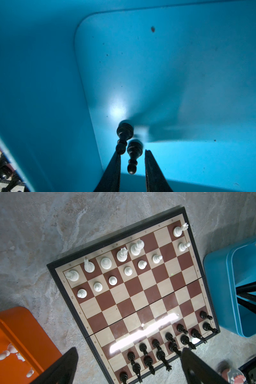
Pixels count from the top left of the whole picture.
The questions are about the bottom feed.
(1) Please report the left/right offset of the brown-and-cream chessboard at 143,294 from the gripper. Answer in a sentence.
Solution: For the fingers to line up with the brown-and-cream chessboard at 143,294, the hand should shift 33 millimeters to the right.
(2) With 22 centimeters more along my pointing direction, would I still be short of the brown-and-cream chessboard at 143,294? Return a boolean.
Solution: False
